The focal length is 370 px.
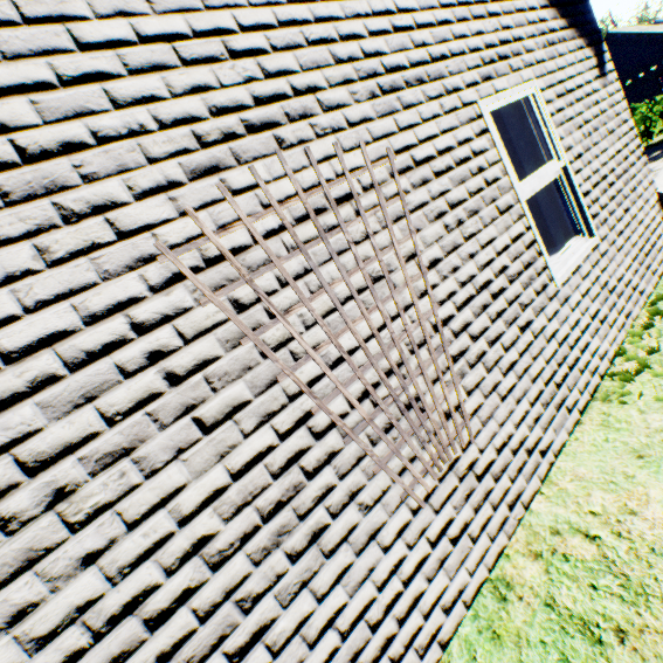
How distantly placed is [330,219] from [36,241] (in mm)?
1262

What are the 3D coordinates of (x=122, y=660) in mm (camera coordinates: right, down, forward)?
(-714, 1118, 1265)

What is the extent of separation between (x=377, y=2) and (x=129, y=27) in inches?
64.5

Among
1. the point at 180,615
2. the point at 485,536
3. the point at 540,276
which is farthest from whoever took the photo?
the point at 540,276

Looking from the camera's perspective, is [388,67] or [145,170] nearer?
[145,170]

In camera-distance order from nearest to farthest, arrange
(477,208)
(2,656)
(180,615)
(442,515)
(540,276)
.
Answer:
(2,656) < (180,615) < (442,515) < (477,208) < (540,276)

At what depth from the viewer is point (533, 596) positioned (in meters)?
2.05

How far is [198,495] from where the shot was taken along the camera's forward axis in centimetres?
146

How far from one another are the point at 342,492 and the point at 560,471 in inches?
73.4

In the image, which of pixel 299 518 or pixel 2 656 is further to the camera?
pixel 299 518

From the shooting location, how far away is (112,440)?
132 cm

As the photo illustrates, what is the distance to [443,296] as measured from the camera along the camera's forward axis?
93.5 inches

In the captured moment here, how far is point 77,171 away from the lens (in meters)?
1.36

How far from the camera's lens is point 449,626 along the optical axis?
2073 mm

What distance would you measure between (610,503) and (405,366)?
1.55m

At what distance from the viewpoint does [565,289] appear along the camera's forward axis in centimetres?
322

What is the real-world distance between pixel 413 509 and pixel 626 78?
158 ft

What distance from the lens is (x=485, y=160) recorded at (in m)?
2.81

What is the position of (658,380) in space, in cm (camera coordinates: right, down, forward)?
(261, 39, 306)

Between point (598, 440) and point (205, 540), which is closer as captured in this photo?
point (205, 540)

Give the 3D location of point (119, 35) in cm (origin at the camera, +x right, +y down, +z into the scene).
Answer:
(-87, -121, 150)

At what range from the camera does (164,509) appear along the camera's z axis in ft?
4.55

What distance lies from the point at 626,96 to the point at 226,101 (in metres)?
48.1
